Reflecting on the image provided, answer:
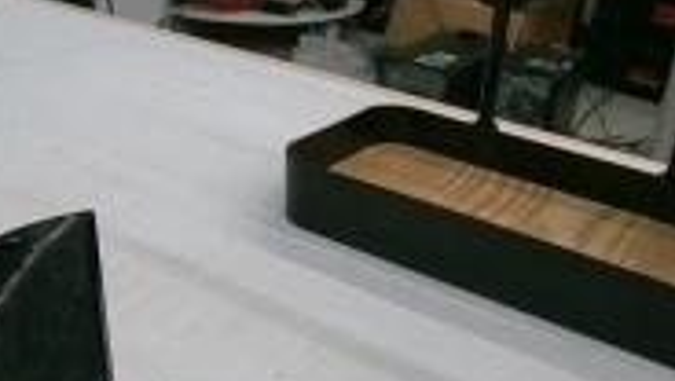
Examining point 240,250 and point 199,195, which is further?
point 199,195

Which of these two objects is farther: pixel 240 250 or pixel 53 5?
pixel 53 5

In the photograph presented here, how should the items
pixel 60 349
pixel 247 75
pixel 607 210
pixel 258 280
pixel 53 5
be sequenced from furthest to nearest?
pixel 53 5 → pixel 247 75 → pixel 607 210 → pixel 258 280 → pixel 60 349

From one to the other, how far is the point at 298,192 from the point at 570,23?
8.388 feet

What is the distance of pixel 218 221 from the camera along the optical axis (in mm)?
339

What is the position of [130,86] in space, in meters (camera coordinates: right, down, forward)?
(-0.127, -0.064, 0.491)

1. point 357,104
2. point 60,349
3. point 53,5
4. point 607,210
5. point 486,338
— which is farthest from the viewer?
point 53,5

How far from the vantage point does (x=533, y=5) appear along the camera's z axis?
2481 millimetres

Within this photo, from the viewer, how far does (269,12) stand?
9.487ft

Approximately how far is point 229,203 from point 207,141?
78 millimetres

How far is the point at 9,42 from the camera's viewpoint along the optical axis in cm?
55.8

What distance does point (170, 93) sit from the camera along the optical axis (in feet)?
1.601

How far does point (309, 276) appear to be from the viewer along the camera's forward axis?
11.93 inches

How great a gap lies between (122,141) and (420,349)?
8.53 inches

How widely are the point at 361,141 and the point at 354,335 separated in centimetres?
14.6

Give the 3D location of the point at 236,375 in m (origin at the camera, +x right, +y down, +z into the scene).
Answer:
(-0.031, 0.058, 0.246)

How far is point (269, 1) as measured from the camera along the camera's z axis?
2.901m

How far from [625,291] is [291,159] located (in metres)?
0.140

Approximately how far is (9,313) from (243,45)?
293.3cm

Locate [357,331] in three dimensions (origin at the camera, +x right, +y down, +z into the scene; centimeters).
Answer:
(0.7, 4.9, 27.2)

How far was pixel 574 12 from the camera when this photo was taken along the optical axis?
2671 millimetres

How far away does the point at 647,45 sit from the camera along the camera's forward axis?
8.766 feet

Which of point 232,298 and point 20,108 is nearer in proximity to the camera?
point 232,298
